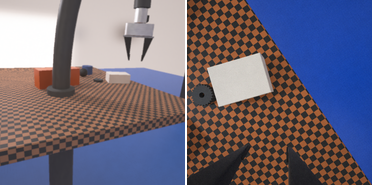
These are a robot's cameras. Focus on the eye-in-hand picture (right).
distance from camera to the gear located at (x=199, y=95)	250mm
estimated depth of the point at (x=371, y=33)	916mm
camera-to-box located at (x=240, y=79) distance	213mm
